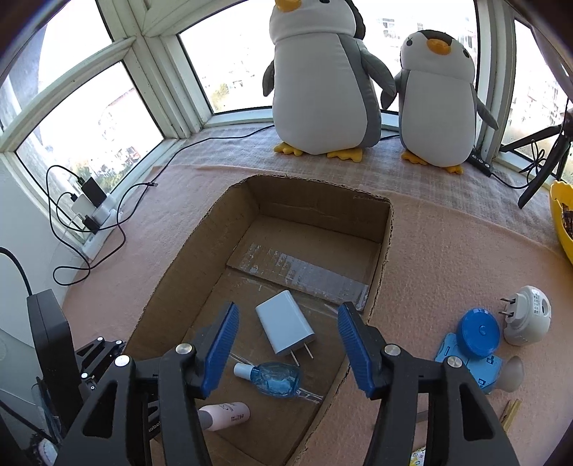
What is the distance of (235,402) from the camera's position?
152 mm

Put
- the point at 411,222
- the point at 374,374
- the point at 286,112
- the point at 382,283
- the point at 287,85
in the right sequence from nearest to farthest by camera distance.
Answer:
1. the point at 374,374
2. the point at 382,283
3. the point at 411,222
4. the point at 287,85
5. the point at 286,112

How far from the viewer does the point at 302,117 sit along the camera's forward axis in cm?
28.6

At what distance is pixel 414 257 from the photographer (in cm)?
20.4

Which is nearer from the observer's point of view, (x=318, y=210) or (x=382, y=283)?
(x=382, y=283)

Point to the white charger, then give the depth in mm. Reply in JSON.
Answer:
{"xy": [284, 326], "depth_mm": 170}

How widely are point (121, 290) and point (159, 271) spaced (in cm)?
9.0

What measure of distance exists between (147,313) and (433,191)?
1.191ft

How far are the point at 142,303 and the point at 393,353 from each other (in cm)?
30.3

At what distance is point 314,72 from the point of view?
22.5cm

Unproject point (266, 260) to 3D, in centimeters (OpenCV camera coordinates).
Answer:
(-2.3, 1.3, 23.5)

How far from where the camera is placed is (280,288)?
21.6 centimetres

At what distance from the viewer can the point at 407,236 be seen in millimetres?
219

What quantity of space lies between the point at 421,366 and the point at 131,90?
28.71 inches

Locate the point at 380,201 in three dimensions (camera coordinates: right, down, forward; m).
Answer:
(0.078, -0.040, 0.172)

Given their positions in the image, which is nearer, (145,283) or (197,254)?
(197,254)

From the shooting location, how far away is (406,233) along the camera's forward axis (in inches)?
8.69

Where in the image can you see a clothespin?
[510, 412]

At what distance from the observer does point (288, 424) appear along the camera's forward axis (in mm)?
141

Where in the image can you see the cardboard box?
(380, 256)
